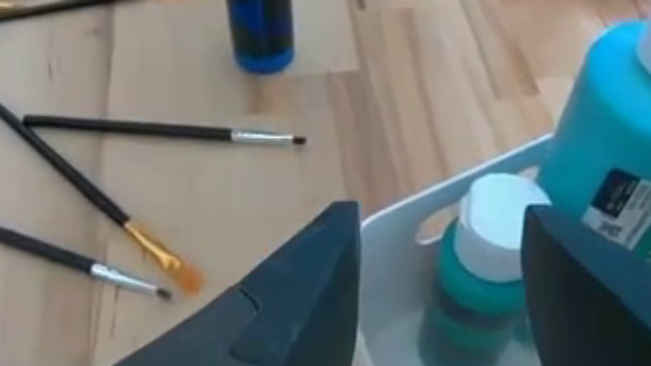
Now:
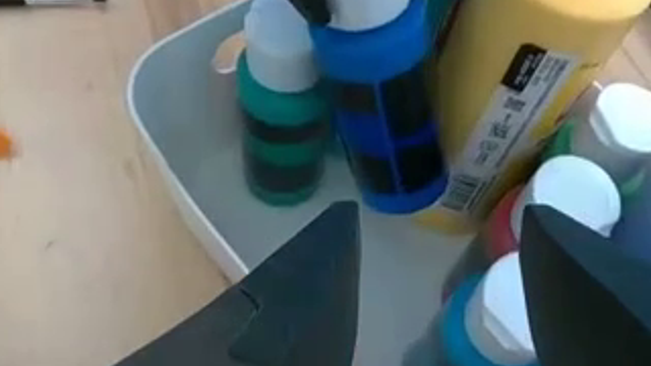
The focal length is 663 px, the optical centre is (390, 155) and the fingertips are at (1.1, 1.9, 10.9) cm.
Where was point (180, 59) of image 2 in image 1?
[389, 228]
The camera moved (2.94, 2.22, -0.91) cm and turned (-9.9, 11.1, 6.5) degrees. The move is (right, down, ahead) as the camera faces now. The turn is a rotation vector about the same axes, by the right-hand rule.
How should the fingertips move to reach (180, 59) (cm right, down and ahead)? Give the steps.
Match in image 1: (389, 228)
Lens distortion: small
With the camera's turn undone = (389, 228) rotated by (9.9, -11.1, -6.5) degrees = (261, 120)
Disparity in x = 261 - 180 = 81 px
Pixels from centre = 261 - 390 = -129 px
Depth = (focal length · move right - pixels from centre · move ahead) / disparity = (663 · 2.94 - (-129) · (-0.91)) / 81 = (1949.22 - 117.39) / 81 = 1831.83 / 81 = 22.6 cm
Right of the camera = (x - centre x) · depth / focal length = (180 - 390) · 22.6 / 663 = -7.2 cm
Down from the camera = (y - centre y) · depth / focal length = (59 - 155) · 22.6 / 663 = -3.3 cm
Offset = (right, down, depth) - fingertips = (-7.2, -3.3, 22.6) - (1.1, 1.9, 10.9) = (-8.3, -5.2, 11.7) cm
Between the fingers? no
